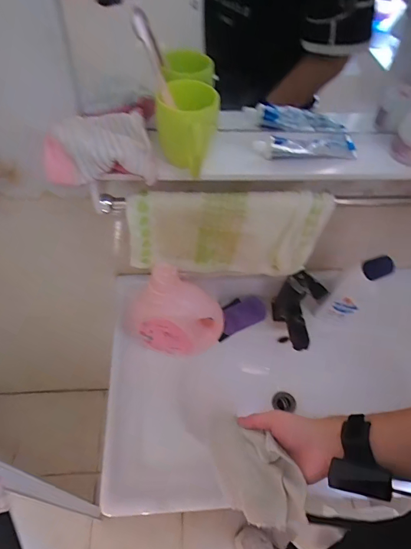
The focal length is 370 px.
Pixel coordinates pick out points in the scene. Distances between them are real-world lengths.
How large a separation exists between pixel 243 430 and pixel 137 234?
35.8cm

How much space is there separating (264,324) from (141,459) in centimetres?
41.6

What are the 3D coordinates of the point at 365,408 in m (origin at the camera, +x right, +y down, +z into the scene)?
(0.380, 0.319, 0.876)

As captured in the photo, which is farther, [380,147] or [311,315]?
[311,315]

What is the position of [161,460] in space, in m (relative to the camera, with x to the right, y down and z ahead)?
(-0.085, 0.359, 0.709)

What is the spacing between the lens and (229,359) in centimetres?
89.4

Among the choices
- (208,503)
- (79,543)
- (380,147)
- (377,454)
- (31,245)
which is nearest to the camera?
(377,454)

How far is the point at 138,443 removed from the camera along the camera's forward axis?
73.1 cm

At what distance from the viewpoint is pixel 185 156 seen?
51.8 centimetres

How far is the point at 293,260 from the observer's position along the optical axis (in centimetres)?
73.0

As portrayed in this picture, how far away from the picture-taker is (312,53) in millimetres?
968

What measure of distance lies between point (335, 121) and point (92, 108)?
15.53 inches

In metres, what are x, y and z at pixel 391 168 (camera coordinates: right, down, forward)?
(0.286, -0.163, 0.570)

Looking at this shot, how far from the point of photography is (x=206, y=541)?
122.8 cm

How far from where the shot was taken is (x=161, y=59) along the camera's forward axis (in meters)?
0.528

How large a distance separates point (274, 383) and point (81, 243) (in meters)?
0.579

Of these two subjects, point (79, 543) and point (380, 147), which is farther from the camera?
point (79, 543)

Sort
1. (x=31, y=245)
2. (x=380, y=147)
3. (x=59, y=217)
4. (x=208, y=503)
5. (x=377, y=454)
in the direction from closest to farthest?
(x=377, y=454), (x=380, y=147), (x=208, y=503), (x=59, y=217), (x=31, y=245)

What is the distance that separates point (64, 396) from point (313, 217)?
1.101 meters

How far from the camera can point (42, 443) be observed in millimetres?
1287

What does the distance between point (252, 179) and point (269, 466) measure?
1.375ft

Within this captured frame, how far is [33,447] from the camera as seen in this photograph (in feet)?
4.186

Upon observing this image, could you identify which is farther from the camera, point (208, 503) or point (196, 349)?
point (196, 349)
